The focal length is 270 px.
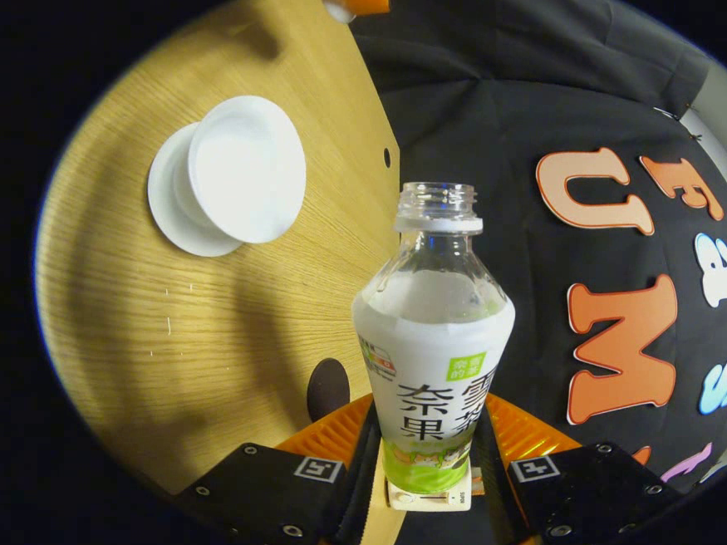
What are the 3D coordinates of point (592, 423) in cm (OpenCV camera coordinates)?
(44.2, 36.3, 30.5)

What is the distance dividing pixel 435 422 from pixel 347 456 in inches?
1.49

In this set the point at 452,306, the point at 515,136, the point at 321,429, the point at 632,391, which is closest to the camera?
the point at 452,306

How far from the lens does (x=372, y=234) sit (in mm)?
469

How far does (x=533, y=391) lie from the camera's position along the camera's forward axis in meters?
0.400

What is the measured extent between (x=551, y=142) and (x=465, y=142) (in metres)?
0.235

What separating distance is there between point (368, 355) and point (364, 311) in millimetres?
18

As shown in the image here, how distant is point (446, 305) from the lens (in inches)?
2.93

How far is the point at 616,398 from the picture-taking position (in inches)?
11.60

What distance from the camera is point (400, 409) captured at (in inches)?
3.43

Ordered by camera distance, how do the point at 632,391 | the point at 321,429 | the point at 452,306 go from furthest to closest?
the point at 632,391 > the point at 321,429 > the point at 452,306

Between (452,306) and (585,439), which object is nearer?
(452,306)

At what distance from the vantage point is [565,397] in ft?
1.182

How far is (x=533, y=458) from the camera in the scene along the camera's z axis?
5.4 cm

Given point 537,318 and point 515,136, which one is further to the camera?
point 515,136

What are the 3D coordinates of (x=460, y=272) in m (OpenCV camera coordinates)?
(0.031, 0.000, 0.081)

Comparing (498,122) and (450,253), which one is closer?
(450,253)

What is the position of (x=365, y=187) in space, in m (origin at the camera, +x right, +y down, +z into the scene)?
(-0.003, -0.173, 0.461)

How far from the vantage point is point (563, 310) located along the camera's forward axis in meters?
0.413

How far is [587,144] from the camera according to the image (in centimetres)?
43.9

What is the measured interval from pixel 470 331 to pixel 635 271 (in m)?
0.604

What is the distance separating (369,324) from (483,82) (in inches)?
34.22
